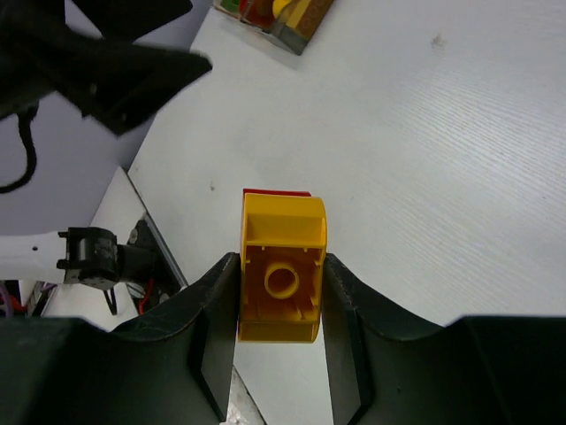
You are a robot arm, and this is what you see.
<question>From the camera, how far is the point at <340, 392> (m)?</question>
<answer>0.094 m</answer>
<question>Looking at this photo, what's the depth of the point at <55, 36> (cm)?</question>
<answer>19.3 cm</answer>
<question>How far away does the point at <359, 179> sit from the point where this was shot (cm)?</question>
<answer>37.6 cm</answer>
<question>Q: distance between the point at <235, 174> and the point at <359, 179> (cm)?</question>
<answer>20.4 cm</answer>
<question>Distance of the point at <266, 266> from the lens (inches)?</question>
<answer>5.2 in</answer>
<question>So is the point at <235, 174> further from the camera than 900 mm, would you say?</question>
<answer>no</answer>
